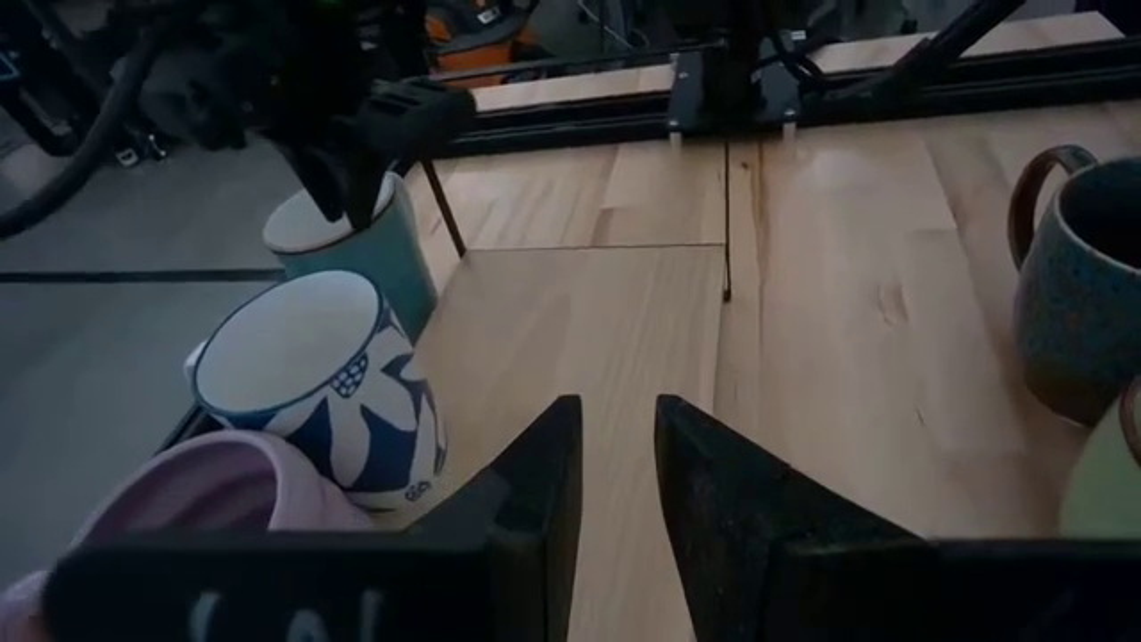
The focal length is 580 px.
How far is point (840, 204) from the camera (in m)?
0.463
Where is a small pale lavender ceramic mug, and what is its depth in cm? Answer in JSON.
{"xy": [232, 482], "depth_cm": 22.0}
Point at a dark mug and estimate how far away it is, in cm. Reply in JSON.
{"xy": [1075, 255], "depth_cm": 24.3}
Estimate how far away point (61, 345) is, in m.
2.194
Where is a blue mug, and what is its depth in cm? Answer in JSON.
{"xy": [303, 373], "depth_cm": 22.5}
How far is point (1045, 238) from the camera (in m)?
0.263
